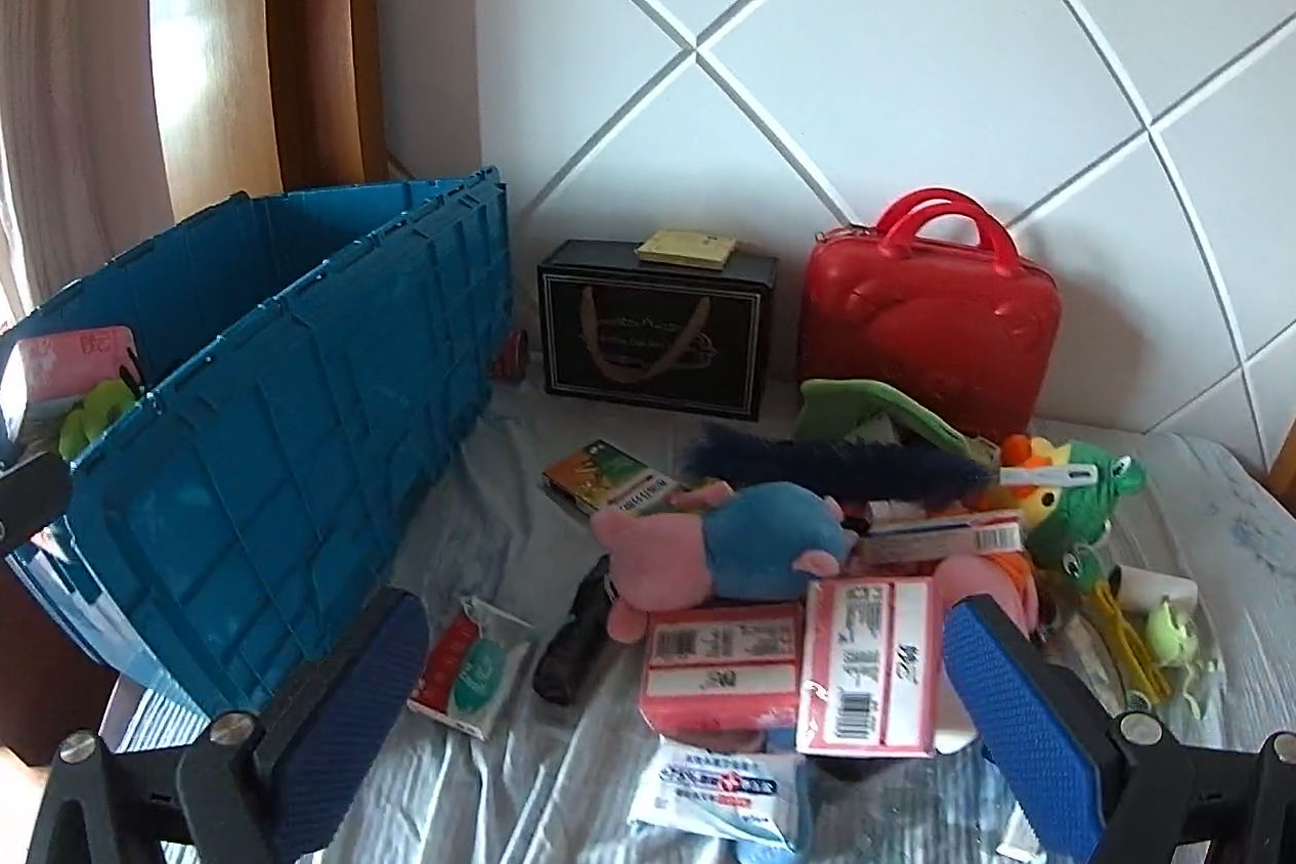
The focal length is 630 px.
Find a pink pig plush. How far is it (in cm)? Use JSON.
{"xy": [763, 543], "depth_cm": 44.1}
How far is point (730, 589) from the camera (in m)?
0.455
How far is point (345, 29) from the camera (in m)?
0.618
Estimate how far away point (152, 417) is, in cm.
23.3
